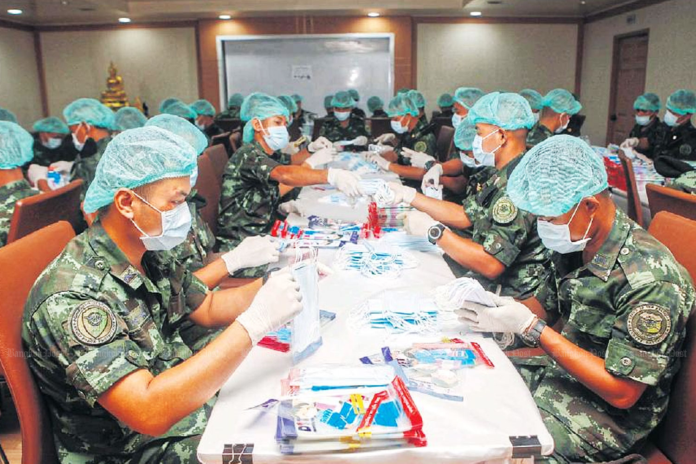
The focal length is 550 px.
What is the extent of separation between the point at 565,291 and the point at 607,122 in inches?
295

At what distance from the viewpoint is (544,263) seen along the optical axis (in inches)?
76.6

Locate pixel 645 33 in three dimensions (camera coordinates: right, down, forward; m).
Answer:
(3.77, -2.52, 6.99)

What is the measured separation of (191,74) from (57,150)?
414cm

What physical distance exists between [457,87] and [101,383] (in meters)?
8.60

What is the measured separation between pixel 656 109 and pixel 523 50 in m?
3.80

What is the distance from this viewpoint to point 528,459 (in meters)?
1.03

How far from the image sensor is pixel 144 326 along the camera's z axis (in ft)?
4.10

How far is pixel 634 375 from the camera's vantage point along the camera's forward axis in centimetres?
117

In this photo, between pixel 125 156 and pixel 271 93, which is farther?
pixel 271 93

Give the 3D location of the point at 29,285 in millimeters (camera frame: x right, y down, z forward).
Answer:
(-766, 129, 1324)

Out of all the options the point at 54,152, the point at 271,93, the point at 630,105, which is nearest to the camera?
the point at 54,152

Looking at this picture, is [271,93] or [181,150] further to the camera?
[271,93]

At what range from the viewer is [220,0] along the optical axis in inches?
298

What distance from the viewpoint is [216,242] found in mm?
2963

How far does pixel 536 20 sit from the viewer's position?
8680mm

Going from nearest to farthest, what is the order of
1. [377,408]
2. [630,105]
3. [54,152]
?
[377,408] < [54,152] < [630,105]

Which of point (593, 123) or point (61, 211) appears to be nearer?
point (61, 211)

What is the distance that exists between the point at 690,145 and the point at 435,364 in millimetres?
4784

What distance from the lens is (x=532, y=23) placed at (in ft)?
28.5

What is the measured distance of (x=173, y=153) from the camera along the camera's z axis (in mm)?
1260

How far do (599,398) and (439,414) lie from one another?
1.66ft

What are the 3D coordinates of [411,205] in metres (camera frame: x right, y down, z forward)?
(0.30, -0.12, 2.57)
